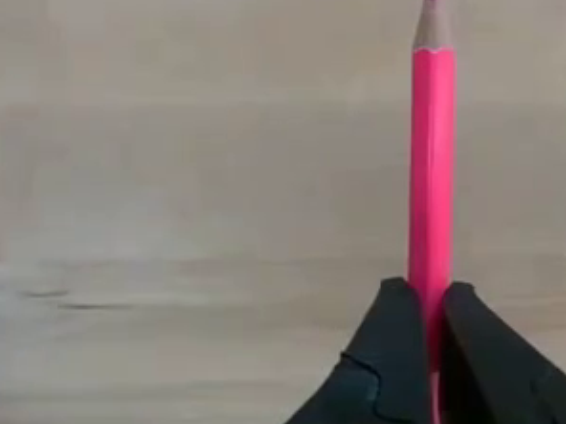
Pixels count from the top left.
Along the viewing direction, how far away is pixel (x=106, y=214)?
19.8 cm.

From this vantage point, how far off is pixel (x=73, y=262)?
Approximately 20.0 cm.

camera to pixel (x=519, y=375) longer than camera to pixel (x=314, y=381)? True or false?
false

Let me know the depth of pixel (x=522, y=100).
Looks like 17.9 cm.

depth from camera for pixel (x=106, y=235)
That's 19.8 cm.

